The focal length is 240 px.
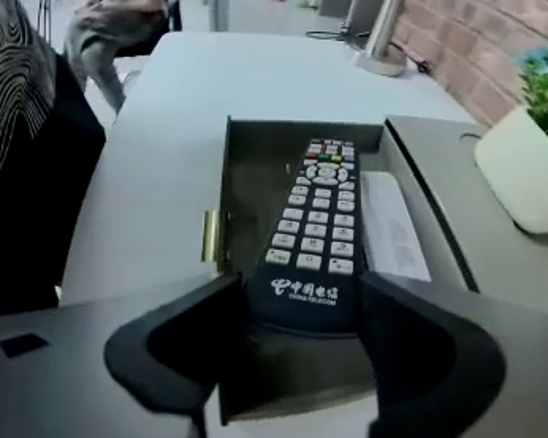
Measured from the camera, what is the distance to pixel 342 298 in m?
0.10

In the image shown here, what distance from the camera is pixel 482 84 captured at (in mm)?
307

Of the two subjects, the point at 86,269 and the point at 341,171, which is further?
the point at 86,269

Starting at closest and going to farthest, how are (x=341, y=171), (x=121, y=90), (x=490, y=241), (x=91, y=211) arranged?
(x=341, y=171), (x=490, y=241), (x=91, y=211), (x=121, y=90)

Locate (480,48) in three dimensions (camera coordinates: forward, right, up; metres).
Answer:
(0.280, 0.396, 0.305)

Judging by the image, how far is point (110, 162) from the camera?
0.23 m

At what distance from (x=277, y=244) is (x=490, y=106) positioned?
0.49 metres

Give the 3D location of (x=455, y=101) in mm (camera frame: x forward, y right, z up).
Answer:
(374, 379, 227)

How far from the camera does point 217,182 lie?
0.23 meters

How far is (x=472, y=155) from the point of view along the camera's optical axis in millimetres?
215

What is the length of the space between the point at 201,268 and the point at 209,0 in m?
1.87

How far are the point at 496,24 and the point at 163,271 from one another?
2.017 feet

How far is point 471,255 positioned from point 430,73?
50.3 cm

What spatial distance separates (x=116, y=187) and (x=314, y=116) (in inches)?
9.98

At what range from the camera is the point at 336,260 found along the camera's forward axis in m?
0.11

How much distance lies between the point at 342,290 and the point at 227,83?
1.117ft

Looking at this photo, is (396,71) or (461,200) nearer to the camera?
(461,200)

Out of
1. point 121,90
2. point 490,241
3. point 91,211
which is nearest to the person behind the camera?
point 490,241

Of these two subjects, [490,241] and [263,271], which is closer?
[263,271]

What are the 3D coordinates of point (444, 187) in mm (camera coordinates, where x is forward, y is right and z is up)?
(190, 157, 23)

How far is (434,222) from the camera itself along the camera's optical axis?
18.4cm

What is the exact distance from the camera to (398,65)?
14.72 inches

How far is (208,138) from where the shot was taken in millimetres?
264
